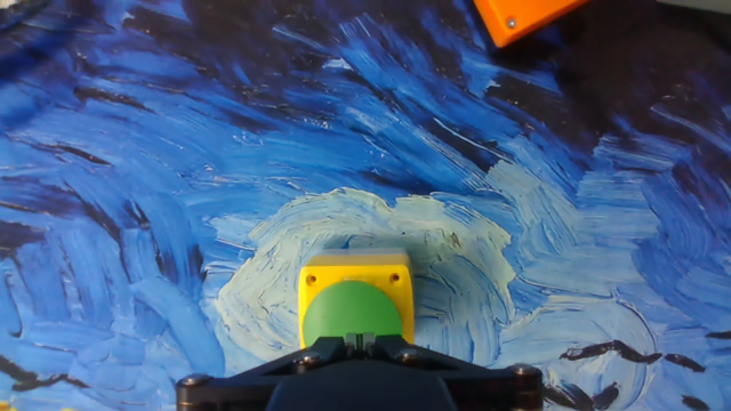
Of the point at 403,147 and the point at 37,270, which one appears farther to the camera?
the point at 37,270

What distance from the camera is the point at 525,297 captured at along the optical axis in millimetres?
374

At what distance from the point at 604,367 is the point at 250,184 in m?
0.290

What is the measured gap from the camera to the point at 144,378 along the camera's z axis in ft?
1.316

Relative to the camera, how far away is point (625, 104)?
359mm

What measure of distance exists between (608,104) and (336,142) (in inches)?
7.55

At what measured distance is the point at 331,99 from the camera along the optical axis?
1.225 ft

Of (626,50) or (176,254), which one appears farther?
(176,254)

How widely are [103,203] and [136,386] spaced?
0.144 meters

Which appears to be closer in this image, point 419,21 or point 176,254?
point 419,21

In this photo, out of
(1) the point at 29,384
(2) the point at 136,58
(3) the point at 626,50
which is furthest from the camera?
(1) the point at 29,384

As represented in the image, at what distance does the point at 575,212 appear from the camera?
36.7 cm

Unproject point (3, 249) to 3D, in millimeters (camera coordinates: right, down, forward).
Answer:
(-283, 38, 401)

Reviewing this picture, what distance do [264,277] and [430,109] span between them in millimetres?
175

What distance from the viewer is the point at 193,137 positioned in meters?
0.383

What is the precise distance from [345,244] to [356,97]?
0.108m

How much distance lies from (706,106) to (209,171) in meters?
0.354

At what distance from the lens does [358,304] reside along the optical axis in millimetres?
298

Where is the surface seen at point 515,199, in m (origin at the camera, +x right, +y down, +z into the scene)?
(0.105, -0.001, 0.368)

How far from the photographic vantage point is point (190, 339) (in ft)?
1.299

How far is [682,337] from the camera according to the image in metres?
0.368

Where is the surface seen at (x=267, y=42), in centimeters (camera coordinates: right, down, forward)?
(-7.3, -11.4, 37.4)

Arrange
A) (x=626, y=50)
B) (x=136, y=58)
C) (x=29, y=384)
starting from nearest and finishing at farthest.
(x=626, y=50) < (x=136, y=58) < (x=29, y=384)
